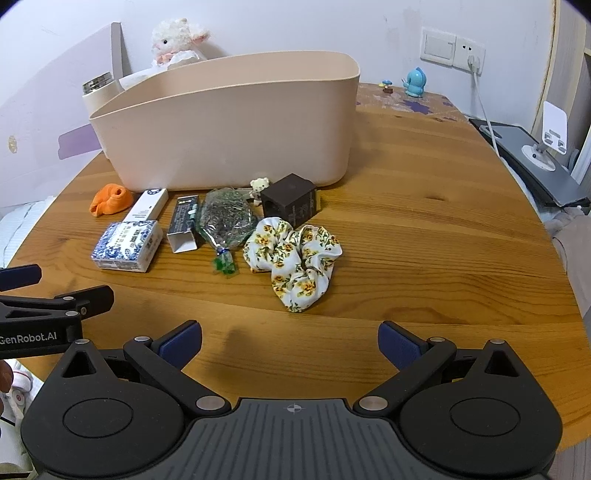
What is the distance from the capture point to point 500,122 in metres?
0.536

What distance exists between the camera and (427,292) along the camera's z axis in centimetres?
19.4

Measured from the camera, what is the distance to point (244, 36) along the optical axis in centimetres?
50.3

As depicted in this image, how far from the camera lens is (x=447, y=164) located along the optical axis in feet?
1.026

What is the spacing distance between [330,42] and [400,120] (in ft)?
0.998

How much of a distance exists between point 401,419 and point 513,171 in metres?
0.615

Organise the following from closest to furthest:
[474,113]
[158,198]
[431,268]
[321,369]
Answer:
1. [321,369]
2. [431,268]
3. [158,198]
4. [474,113]

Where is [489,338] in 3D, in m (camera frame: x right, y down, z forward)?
(0.149, 0.060, 0.163)

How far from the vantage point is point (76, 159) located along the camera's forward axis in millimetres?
692

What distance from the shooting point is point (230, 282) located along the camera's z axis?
212mm

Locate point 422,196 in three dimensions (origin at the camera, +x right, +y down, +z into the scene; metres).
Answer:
(0.139, -0.068, 0.268)

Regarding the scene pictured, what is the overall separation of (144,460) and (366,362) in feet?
0.502

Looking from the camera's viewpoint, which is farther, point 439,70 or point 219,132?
point 439,70

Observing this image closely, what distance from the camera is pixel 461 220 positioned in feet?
0.797

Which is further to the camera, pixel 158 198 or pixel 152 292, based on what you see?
pixel 158 198

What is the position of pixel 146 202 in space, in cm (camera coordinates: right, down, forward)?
(-15.9, -6.2, 26.6)

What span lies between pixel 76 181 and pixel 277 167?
0.397 meters

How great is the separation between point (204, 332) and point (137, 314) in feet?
0.213

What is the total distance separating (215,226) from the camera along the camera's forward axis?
223 mm

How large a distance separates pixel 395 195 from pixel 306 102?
13.6cm

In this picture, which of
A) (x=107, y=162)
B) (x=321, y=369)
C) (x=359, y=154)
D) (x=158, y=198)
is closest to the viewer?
(x=321, y=369)

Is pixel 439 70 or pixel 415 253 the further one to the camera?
pixel 439 70

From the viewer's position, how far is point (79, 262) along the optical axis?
238 millimetres
